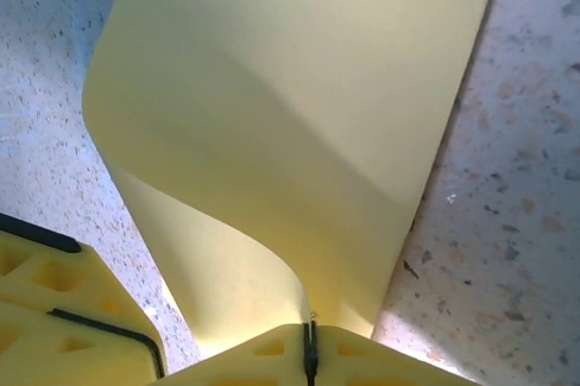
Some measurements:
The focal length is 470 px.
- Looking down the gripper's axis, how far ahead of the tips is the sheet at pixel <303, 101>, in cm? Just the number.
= 2.4
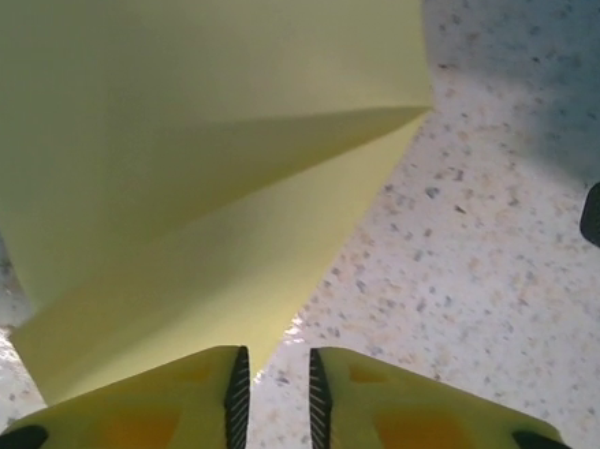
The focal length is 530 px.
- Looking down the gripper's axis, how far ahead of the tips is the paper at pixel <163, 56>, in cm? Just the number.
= 4.3
